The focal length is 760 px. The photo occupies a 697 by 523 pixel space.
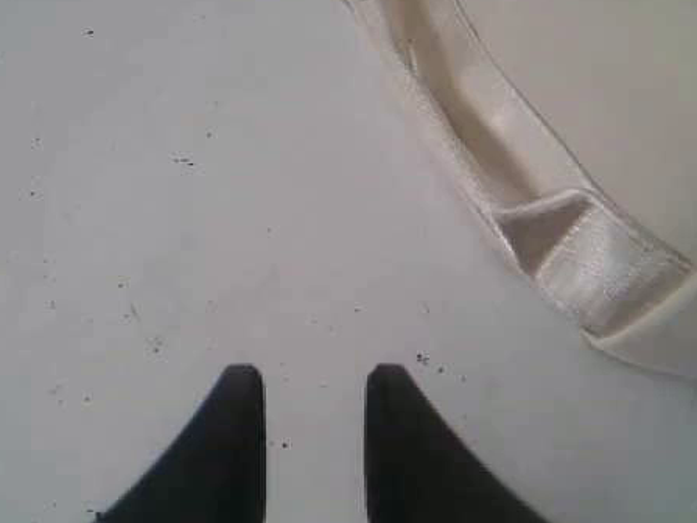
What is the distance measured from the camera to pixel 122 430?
24.8 centimetres

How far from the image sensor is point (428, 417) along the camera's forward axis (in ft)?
0.335

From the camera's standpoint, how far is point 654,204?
0.860 feet

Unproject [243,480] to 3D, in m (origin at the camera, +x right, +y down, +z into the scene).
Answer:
(-0.015, 0.031, 0.112)

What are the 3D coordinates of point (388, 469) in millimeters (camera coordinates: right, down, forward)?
(6, 30, 114)

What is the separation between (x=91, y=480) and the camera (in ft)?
0.786

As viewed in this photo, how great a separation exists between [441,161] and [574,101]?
0.175ft

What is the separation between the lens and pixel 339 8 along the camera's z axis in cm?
35.8

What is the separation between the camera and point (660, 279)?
0.238m

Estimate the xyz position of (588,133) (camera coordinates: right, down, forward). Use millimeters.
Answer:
(87, -47, 281)

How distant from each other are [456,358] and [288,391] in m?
0.054

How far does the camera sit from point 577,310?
247 mm

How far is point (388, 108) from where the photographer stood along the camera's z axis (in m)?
0.315

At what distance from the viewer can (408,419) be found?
0.107 meters
